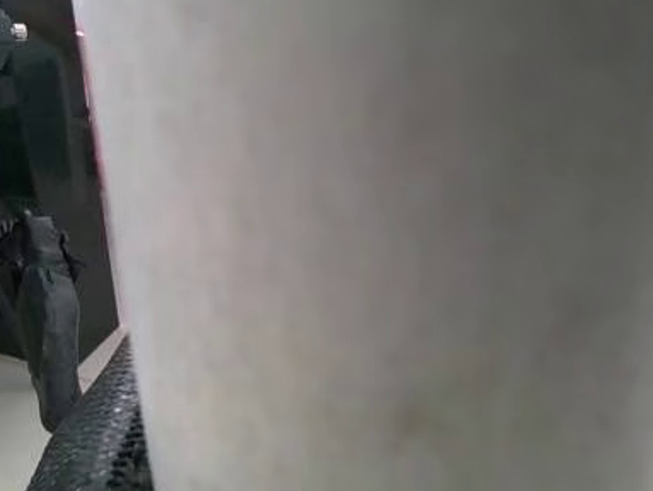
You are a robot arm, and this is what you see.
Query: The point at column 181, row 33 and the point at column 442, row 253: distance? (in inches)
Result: ~1.0 in
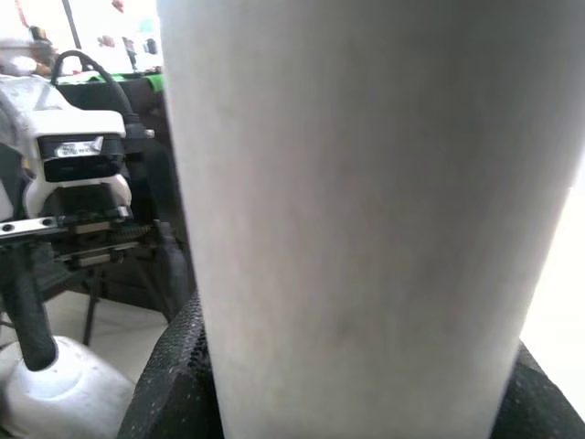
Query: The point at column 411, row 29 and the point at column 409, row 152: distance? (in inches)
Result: ~0.5 in
